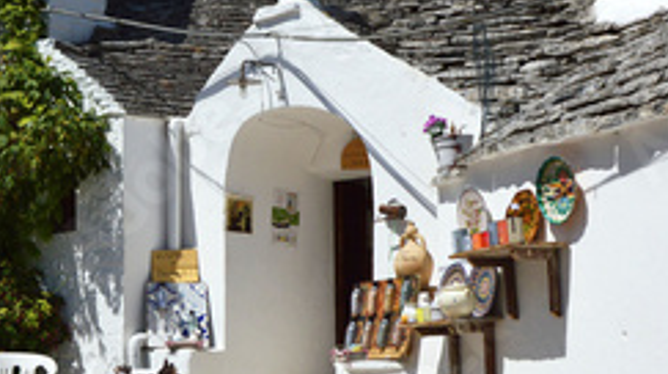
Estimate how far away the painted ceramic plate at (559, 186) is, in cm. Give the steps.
Edges: (548, 158), (564, 223)
Physical size ≈ 37.1 cm
Size in the image = sqrt((564 - 548)^2 + (223 - 158)^2) = 67 px
Focal length ≈ 960 px
Distance = focal length * physical size / size in the image = 960 * 37.1 / 67 = 531.6 cm
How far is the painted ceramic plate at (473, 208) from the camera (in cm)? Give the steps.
Edges: (473, 188), (473, 232)
Physical size ≈ 28.0 cm
Size in the image = 232 - 188 = 44 px
Distance = focal length * physical size / size in the image = 960 * 28.0 / 44 = 610.9 cm
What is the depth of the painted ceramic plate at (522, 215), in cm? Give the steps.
Edges: (520, 189), (531, 243)
Physical size ≈ 31.6 cm
Size in the image = sqrt((531 - 520)^2 + (243 - 189)^2) = 55 px
Distance = focal length * physical size / size in the image = 960 * 31.6 / 55 = 551.6 cm
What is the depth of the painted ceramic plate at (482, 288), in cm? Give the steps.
Edges: (484, 265), (484, 317)
Physical size ≈ 30.0 cm
Size in the image = 317 - 265 = 52 px
Distance = focal length * physical size / size in the image = 960 * 30.0 / 52 = 553.8 cm
